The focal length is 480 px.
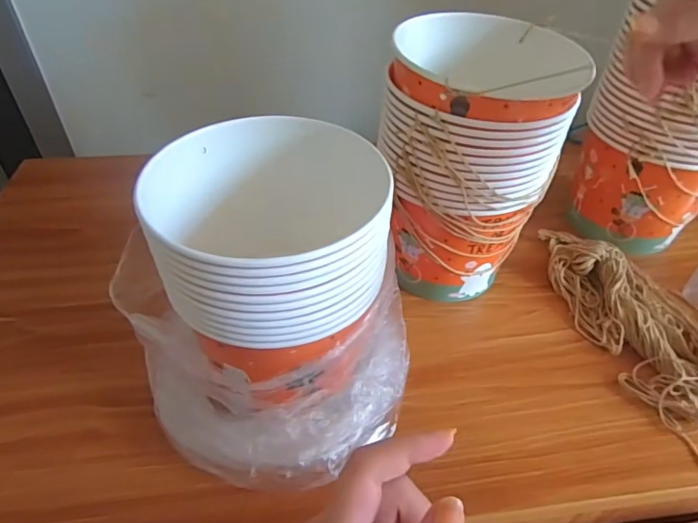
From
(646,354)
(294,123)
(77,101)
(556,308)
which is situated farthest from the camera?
(77,101)

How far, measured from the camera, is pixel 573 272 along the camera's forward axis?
0.53 meters

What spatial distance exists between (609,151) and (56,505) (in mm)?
630

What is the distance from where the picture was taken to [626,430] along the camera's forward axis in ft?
1.36

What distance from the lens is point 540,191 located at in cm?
43.0

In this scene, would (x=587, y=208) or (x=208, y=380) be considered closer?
(x=208, y=380)

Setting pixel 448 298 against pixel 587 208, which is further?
pixel 587 208

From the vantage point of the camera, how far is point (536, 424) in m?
0.42

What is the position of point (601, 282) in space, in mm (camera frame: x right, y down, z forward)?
(272, 23, 513)

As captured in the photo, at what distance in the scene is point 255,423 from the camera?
362 millimetres

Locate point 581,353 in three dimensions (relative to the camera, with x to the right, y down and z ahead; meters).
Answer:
(0.230, 0.092, 0.472)

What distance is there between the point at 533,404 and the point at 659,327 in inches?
6.06

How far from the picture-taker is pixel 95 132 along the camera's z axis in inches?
36.17

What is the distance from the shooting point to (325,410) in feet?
1.23

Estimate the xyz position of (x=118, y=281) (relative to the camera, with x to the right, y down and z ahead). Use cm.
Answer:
(-19.5, 1.7, 40.4)

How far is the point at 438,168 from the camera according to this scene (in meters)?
0.39

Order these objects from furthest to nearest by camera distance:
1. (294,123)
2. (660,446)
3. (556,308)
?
(556,308), (660,446), (294,123)

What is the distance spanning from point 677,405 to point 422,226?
0.916 ft

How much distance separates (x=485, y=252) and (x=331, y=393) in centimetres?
20.4

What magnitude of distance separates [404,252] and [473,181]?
124 millimetres

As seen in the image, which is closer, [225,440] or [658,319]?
[225,440]

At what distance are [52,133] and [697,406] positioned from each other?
1.03 m

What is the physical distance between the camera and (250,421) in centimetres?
36.5
